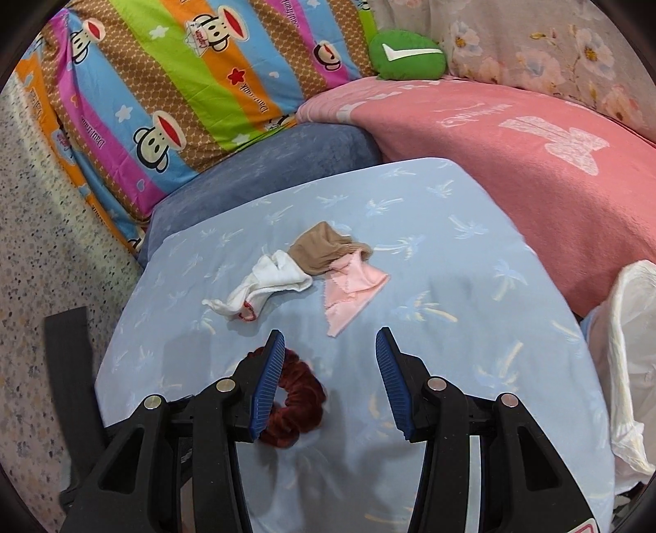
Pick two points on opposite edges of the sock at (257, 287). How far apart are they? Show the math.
True size ≈ 9.4 cm
Edge pixels: (216, 313), (297, 264)
Apparent size = √((297 − 216)² + (313 − 264)²) = 95 px
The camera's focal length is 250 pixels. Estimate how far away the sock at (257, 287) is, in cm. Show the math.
Depth = focal length × true size ÷ apparent size = 250 × 9.4 ÷ 95 = 24.7 cm
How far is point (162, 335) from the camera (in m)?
0.30
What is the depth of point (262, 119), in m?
0.82
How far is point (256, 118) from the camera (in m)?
0.80
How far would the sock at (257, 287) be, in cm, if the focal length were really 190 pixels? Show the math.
Depth = focal length × true size ÷ apparent size = 190 × 9.4 ÷ 95 = 18.8 cm
